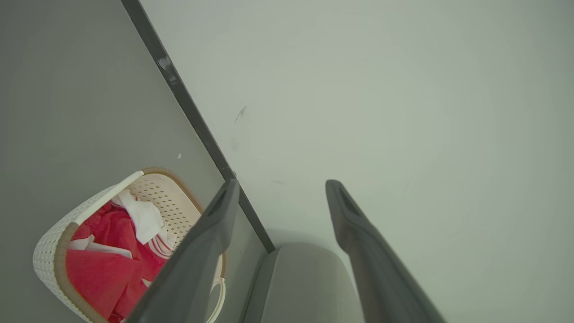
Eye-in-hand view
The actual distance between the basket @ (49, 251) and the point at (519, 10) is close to 818 millimeters.
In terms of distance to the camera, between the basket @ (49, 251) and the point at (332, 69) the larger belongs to the point at (332, 69).
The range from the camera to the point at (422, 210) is 682 millimeters.
